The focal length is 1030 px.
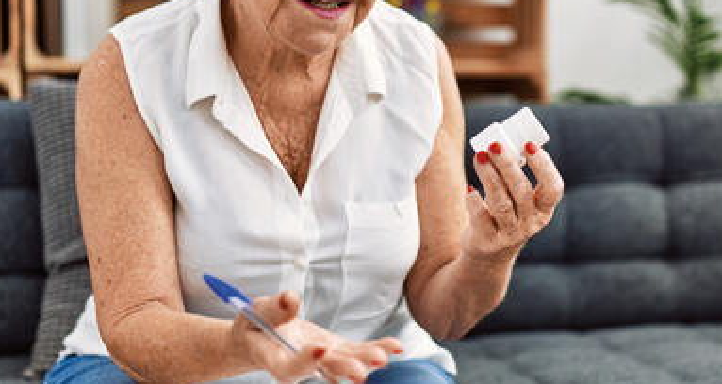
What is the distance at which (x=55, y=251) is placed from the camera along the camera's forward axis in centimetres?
164

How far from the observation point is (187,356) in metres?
0.95

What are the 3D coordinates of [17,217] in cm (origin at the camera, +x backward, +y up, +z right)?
(-172, -4, -54)

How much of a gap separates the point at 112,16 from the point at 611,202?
120 centimetres

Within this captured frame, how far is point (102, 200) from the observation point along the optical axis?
3.53 feet

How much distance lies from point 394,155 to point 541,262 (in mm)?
727

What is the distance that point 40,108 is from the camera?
1.67m

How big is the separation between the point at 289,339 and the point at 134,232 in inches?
13.3

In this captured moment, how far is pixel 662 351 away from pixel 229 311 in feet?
2.61

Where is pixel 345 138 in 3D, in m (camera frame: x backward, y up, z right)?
(-1.19, 0.06, -0.02)

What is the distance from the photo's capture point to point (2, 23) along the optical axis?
235 cm

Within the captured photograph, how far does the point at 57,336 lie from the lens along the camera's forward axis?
1571mm

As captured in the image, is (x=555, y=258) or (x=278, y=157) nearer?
(x=278, y=157)

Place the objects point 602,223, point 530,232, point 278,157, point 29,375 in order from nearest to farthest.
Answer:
point 530,232 → point 278,157 → point 29,375 → point 602,223

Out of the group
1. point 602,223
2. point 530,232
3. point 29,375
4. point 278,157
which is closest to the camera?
point 530,232

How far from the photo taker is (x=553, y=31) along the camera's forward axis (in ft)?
8.98

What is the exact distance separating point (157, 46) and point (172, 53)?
0.02 metres

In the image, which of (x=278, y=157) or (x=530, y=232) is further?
(x=278, y=157)

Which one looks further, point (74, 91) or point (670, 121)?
point (670, 121)

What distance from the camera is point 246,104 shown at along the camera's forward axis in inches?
45.7

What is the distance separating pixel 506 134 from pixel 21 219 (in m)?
1.03

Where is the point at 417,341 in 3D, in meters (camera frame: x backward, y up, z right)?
(-1.25, -0.18, 0.07)

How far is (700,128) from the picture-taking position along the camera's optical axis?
1936 millimetres
